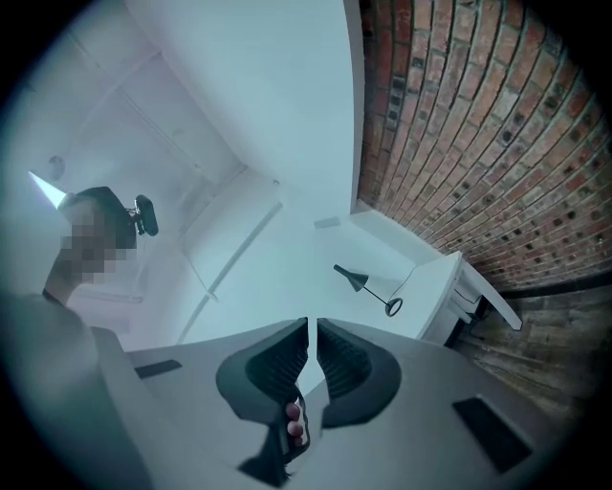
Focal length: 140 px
- Give me the range from the camera to the surface at (269,278). A rough figure will do.
- 120 centimeters
- Along the viewing direction, how far away is the surface at (259,315)? A rough figure will do.
- 111 centimeters
- Which of the surface at (241,161) and the surface at (424,316) is at the greater distance from the camera?
- the surface at (241,161)
- Okay, the surface at (302,141) versus the surface at (273,159): which one's closer to the camera?
- the surface at (302,141)
- Is the surface at (202,276) nearer than 300 centimeters to the camera or not?
- yes
